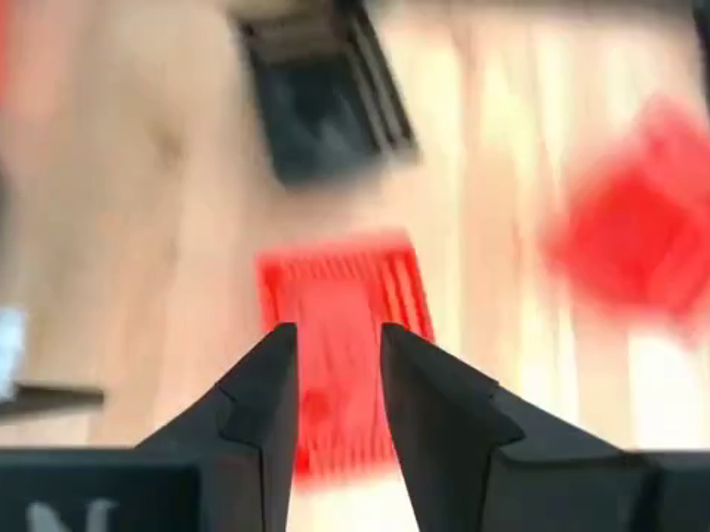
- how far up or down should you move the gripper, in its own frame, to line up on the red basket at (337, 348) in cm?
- 13.7 cm down.
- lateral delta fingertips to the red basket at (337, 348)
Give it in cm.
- 2.9 cm to the right.
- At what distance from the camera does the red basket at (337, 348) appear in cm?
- About 37.2 cm.
